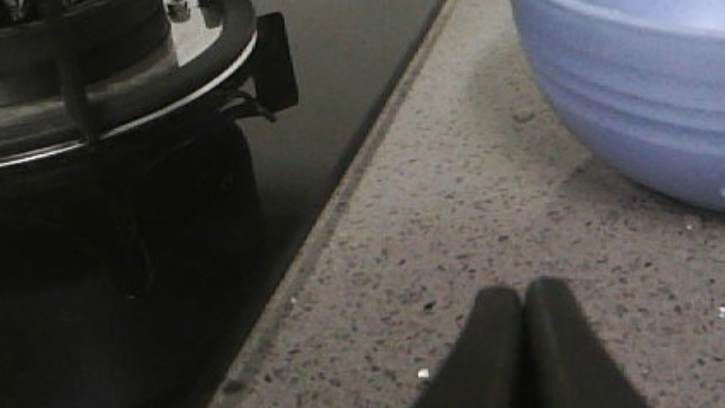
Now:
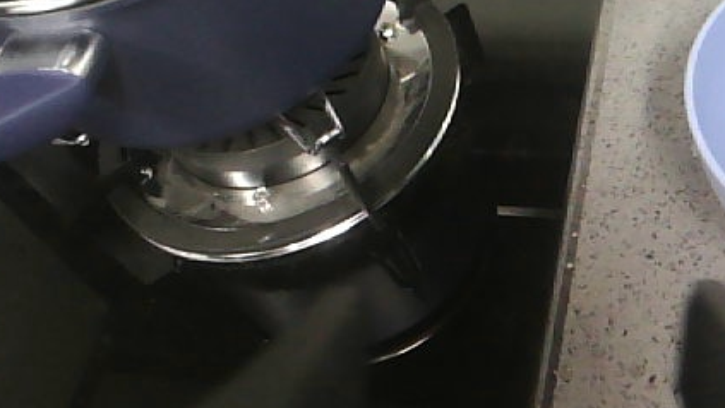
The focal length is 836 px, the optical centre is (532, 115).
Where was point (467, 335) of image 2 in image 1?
[175, 253]
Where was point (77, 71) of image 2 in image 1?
out of view
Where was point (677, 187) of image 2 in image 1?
[494, 143]
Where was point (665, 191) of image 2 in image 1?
[479, 146]
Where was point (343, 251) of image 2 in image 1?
[34, 177]
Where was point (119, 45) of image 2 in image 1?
out of view
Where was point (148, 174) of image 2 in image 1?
out of view
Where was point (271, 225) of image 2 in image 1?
out of view
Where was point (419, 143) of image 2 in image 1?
[180, 86]
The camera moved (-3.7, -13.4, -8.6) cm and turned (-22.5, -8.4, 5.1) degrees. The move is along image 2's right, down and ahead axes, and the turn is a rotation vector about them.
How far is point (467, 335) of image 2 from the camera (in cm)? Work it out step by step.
In image 1: (175, 253)
Lens distortion: small
Corrected for the turn = (175, 253) rotated by (22.5, 8.4, -5.1) degrees = (310, -54)
Disparity in y = -54 - 335 = -389 px
Pixels from centre = -54 - 115 = -169 px
Depth = (focal length * move down - pixels from centre * move ahead) / disparity = (836 * (-13.4) - (-169) * (-8.6)) / (-389) = (-11202.4 - 1453.4) / (-389) = -12655.8 / (-389) = 32.5 cm
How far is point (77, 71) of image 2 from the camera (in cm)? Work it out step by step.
In image 1: out of view, so can't triangulate
Depth: about 27.0 cm
